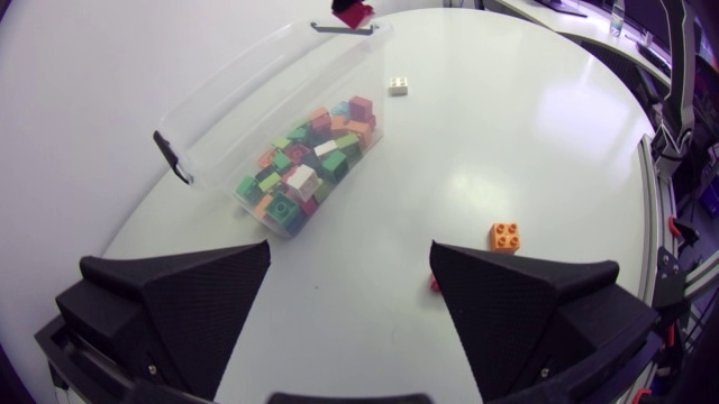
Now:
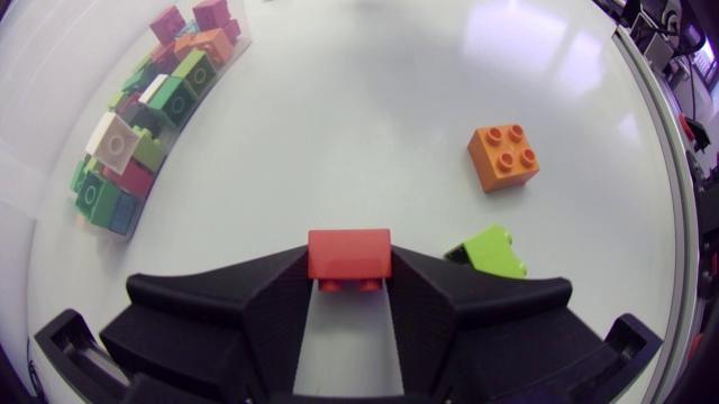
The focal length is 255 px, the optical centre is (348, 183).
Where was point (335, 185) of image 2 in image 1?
[424, 236]
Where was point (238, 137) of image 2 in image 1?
[376, 199]
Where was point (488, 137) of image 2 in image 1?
[497, 228]
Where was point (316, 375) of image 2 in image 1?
[395, 321]
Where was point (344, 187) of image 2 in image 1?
[427, 238]
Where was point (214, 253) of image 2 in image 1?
[356, 256]
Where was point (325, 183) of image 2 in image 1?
[419, 234]
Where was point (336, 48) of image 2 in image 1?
[435, 157]
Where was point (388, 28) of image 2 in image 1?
[466, 147]
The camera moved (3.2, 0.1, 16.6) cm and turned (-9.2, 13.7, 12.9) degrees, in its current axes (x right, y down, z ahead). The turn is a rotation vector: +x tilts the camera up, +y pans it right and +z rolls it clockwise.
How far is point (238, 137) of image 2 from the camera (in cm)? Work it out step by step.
In image 1: (376, 199)
Lens distortion: too large to triangulate
Estimated depth ≈ 16.5 cm
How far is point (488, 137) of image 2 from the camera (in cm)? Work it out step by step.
In image 1: (497, 228)
Lens distortion: too large to triangulate
Estimated depth ≈ 12.0 cm
